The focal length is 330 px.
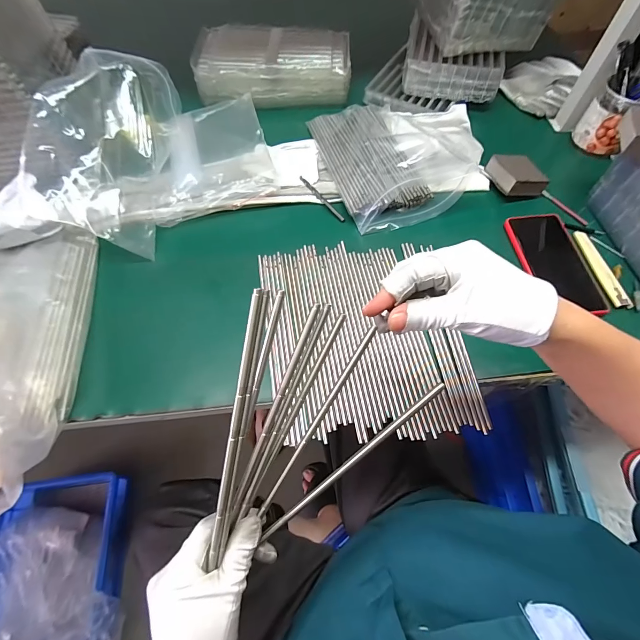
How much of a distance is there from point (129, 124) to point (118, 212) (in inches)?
5.08

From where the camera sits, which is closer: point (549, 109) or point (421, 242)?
point (421, 242)

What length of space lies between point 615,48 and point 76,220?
78.6 centimetres

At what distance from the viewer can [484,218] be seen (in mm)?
536

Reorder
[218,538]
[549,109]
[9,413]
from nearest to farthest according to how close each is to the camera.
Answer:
[218,538], [9,413], [549,109]

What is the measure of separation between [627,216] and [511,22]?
37.7 cm

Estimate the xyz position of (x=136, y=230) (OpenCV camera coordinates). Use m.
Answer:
(-0.256, -0.124, 0.466)

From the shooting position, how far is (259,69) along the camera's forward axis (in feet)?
1.923

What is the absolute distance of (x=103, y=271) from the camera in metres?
0.474

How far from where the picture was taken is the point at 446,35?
1.841 feet

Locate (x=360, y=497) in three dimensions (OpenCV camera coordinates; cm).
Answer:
(6.0, 26.3, 49.6)

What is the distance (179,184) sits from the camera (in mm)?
517

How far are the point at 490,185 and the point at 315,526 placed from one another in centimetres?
67.8

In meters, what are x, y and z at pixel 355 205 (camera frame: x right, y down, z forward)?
(0.052, -0.168, 0.489)

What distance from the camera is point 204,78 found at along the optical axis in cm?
59.6

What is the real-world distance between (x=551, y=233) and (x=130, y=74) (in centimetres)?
67.8

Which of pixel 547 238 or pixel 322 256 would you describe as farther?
pixel 547 238

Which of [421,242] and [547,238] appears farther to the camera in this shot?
[547,238]

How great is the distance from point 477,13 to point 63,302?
29.22 inches

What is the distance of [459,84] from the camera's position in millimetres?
585

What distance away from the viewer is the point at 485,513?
0.250m

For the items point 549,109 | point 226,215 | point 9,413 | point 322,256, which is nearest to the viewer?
point 9,413

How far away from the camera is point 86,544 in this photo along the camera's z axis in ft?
2.750
